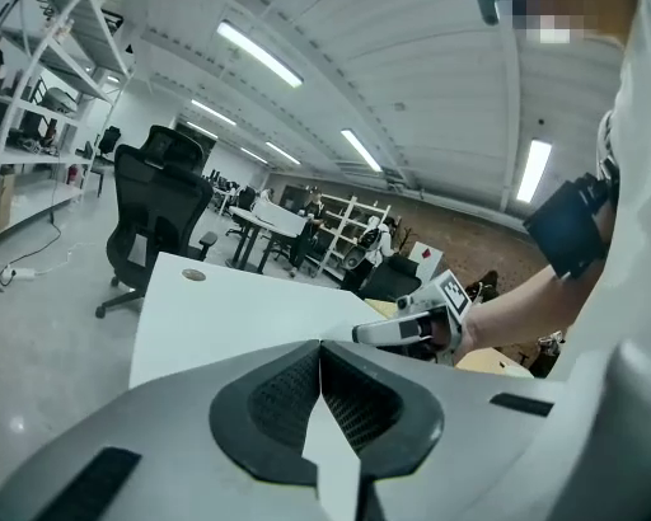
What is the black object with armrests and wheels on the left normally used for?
Sitting at a desk
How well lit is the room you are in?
Brightly lit by ceiling lights
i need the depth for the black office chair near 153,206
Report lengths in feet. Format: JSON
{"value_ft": 2}
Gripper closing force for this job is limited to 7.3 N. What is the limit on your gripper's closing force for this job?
The closing force is limited to 7.3 N.
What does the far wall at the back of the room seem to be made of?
The far wall seems to be made of brown brick.
